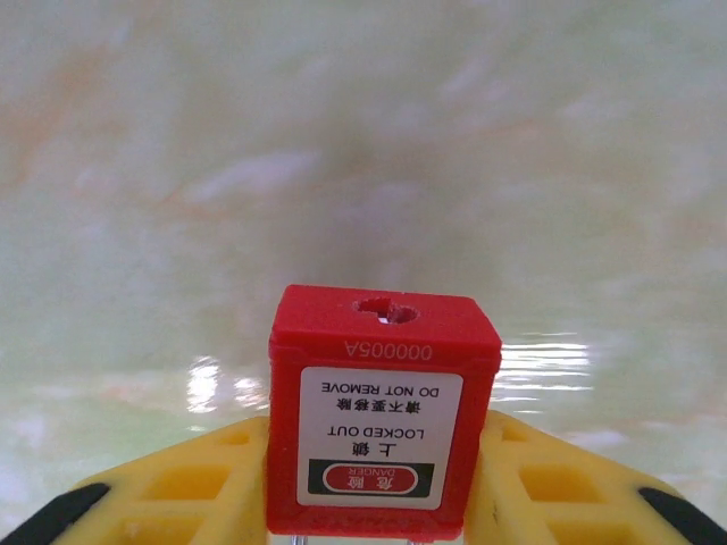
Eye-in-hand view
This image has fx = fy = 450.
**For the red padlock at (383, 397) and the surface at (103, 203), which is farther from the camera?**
The surface at (103, 203)

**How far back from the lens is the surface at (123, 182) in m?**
Roughly 0.099 m

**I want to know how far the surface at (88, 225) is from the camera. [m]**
Roughly 0.101 m

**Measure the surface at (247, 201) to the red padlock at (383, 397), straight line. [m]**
Roughly 0.057 m

